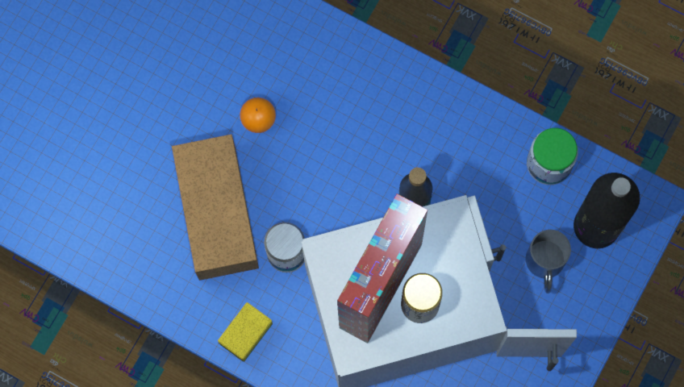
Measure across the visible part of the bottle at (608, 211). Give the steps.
Real size ≈ 8.3 cm
Opposite edges: (586, 198), (627, 223)
Apparent size = √((627 - 586)² + (223 - 198)²) = 48 px
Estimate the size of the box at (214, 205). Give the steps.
Real size ≈ 25.2 cm
Opposite edges: (201, 140), (228, 274)
Apparent size = √((228 - 201)² + (274 - 140)²) = 137 px
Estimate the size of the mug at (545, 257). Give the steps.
Real size ≈ 9.1 cm
Opposite edges: (536, 275), (560, 232)
Apparent size = √((560 - 536)² + (275 - 232)²) = 49 px
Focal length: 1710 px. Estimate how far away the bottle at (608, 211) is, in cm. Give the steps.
Depth = focal length · real size / apparent size = 1710 · 8.3 / 48 = 295.7 cm
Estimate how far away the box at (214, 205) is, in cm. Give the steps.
Depth = focal length · real size / apparent size = 1710 · 25.2 / 137 = 314.5 cm
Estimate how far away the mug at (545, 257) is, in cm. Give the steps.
Depth = focal length · real size / apparent size = 1710 · 9.1 / 49 = 317.6 cm
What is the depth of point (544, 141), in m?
3.129
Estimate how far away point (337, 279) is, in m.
2.940
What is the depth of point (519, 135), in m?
3.246
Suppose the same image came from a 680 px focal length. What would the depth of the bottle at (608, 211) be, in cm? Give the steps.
Depth = focal length · real size / apparent size = 680 · 8.3 / 48 = 117.6 cm
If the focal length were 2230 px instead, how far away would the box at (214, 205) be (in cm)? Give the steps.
Depth = focal length · real size / apparent size = 2230 · 25.2 / 137 = 410.2 cm
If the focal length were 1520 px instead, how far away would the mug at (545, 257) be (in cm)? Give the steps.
Depth = focal length · real size / apparent size = 1520 · 9.1 / 49 = 282.3 cm
